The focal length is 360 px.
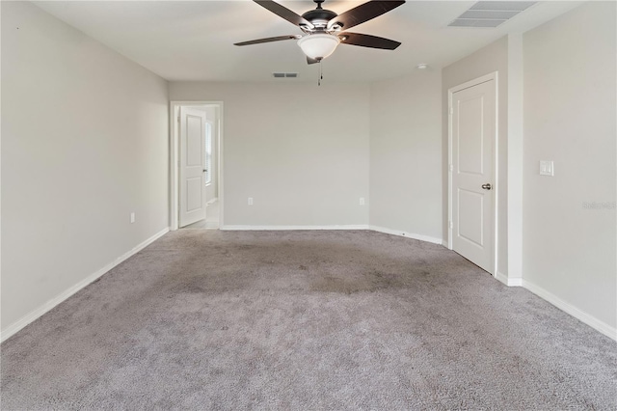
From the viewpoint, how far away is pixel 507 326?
2455mm

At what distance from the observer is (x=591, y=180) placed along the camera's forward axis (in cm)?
252

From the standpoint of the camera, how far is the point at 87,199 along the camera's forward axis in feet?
11.0

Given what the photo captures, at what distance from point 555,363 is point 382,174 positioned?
3.81 metres

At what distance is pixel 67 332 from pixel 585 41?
4102 mm

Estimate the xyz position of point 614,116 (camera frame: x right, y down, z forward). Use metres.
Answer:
(2.00, -0.58, 2.34)

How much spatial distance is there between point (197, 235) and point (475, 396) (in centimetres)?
441

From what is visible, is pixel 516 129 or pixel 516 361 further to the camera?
pixel 516 129

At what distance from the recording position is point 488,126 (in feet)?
11.8

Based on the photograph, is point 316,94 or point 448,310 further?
point 316,94

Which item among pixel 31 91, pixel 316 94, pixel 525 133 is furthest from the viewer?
pixel 316 94

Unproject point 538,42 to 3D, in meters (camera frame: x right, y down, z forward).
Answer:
(1.93, -1.37, 3.00)

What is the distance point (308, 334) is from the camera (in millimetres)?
2357

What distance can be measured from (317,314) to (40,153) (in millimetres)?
2388

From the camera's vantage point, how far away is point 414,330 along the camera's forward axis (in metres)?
2.39

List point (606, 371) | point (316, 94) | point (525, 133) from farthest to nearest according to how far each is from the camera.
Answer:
1. point (316, 94)
2. point (525, 133)
3. point (606, 371)

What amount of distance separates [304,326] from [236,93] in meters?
4.24

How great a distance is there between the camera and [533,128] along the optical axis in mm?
3084

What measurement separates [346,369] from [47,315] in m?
2.24

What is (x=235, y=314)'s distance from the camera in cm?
267

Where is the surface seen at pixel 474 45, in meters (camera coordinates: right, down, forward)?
(1.68, -1.61, 3.60)

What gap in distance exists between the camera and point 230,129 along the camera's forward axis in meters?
5.67

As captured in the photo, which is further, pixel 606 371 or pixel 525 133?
pixel 525 133
